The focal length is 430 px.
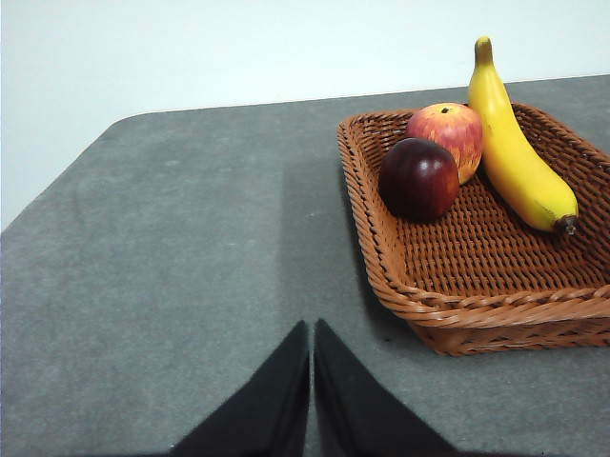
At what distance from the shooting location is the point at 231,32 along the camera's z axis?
63.9 cm

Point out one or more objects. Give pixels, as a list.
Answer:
- wicker basket (409,287)

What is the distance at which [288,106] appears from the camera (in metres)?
0.691

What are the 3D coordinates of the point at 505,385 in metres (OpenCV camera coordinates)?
(0.106, 0.086, 0.238)

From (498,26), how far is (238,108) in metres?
0.416

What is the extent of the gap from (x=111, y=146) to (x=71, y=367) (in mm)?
406

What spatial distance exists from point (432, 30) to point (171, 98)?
414 millimetres

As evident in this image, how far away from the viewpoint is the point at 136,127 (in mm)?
661

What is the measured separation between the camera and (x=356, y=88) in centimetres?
69.4

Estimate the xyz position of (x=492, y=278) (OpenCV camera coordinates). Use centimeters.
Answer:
(12.3, 3.4, 29.7)

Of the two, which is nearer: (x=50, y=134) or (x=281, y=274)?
(x=281, y=274)

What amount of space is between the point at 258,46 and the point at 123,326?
0.495 m

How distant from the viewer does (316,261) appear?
342 mm

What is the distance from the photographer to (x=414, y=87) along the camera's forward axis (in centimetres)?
70.0

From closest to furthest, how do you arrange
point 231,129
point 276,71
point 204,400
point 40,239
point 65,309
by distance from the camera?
1. point 204,400
2. point 65,309
3. point 40,239
4. point 231,129
5. point 276,71

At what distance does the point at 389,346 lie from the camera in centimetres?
26.6

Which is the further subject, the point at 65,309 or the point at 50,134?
the point at 50,134

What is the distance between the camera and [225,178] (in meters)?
0.478
